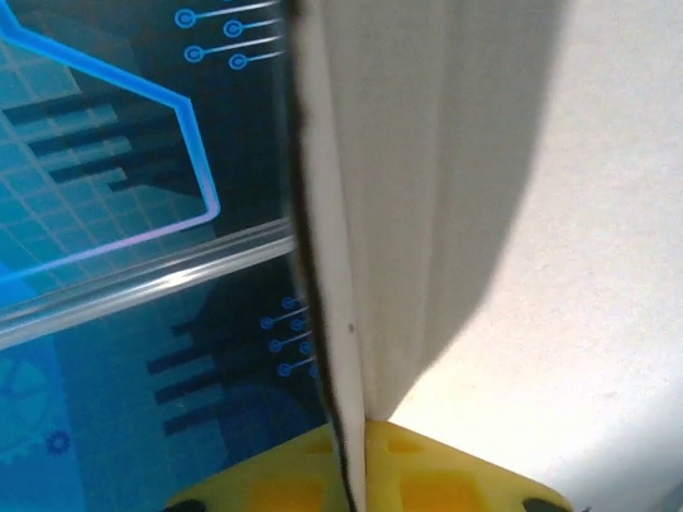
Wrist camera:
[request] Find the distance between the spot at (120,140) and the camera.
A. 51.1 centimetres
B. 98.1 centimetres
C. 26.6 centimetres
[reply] A
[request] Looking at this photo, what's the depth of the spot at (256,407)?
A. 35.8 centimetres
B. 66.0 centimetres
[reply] B
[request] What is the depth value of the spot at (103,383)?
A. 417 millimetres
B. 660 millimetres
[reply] B
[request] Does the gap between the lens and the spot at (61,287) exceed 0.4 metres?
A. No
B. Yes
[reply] B
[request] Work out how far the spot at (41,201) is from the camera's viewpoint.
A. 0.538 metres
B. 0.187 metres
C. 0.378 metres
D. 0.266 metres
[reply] A
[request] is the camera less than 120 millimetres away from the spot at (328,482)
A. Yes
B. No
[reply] A
